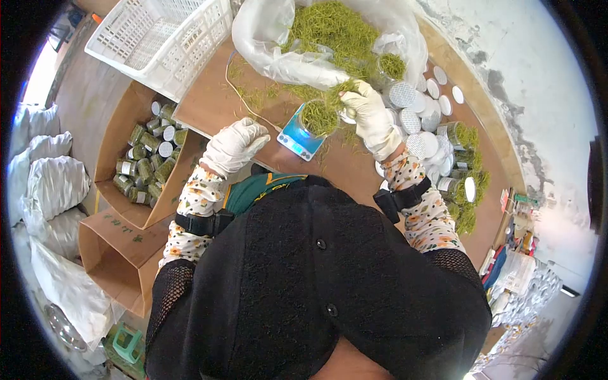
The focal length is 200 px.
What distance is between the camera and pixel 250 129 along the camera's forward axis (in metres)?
0.323

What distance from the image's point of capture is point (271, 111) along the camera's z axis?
485 mm

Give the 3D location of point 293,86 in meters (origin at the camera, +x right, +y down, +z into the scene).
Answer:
(-0.036, -0.273, 0.483)

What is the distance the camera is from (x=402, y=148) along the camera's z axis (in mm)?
308

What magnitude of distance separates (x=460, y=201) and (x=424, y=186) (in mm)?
354

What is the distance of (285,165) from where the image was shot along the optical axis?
1.694 ft

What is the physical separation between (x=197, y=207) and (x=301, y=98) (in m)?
0.382

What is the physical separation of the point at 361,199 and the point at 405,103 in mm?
334

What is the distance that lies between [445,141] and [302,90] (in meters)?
0.490

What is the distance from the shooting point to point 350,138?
538 mm

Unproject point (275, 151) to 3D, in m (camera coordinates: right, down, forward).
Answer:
(-0.081, -0.092, 0.506)

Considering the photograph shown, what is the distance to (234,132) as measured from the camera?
31.0cm

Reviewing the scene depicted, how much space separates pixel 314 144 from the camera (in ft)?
1.661

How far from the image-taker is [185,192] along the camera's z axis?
0.942 feet

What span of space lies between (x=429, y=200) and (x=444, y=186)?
36.0 centimetres

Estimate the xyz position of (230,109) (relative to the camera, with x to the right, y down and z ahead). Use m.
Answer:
(-0.203, -0.205, 0.467)

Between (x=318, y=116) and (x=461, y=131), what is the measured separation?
1.645 ft

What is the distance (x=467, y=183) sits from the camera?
489 mm
